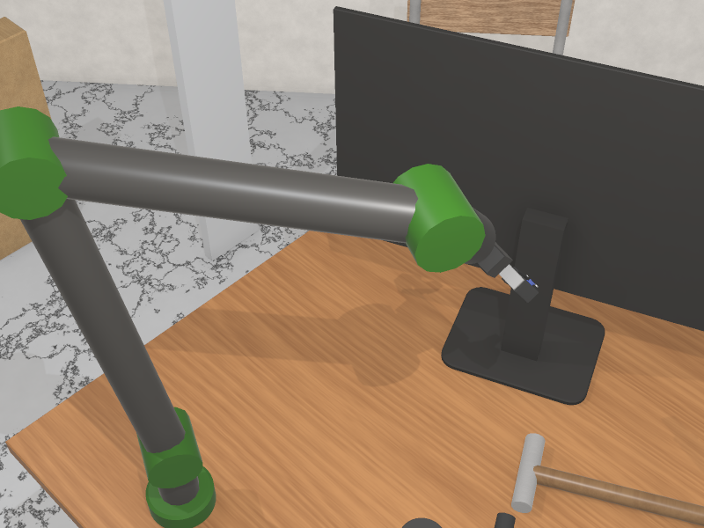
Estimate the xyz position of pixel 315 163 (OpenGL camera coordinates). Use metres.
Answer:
(-0.120, 0.331, -3.226)

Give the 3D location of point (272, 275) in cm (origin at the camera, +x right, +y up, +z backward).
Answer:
(-12.9, -1.8, -159.2)

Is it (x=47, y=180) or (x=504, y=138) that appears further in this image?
(x=504, y=138)

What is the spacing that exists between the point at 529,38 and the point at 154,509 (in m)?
2.411

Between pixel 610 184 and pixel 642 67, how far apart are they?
2256 millimetres

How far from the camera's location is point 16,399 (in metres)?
2.575

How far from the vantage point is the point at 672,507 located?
1269 millimetres

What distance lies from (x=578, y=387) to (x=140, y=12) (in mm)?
2394

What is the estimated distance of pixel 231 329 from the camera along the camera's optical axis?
151.2 centimetres

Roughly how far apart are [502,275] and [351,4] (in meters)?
2.335

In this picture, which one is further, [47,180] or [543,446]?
[543,446]

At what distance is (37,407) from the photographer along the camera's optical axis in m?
2.556

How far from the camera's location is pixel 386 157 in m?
1.327

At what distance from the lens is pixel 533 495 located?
4.227ft

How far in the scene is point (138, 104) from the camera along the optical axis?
3453 mm

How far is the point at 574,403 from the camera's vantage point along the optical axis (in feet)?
4.610
